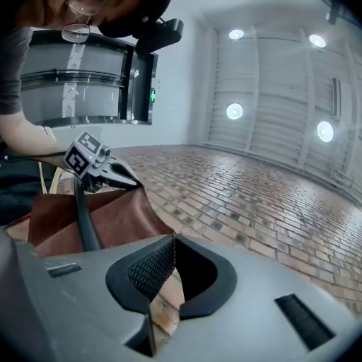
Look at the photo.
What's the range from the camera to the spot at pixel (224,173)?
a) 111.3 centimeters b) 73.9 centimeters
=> a
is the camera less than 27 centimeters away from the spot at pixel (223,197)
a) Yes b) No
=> b
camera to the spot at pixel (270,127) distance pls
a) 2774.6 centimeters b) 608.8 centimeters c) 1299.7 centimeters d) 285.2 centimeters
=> d
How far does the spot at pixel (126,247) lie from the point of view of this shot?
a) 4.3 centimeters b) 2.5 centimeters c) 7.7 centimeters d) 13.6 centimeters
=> c
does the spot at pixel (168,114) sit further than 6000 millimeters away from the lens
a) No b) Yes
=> a
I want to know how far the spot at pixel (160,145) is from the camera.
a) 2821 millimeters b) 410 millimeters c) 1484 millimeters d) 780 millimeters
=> a
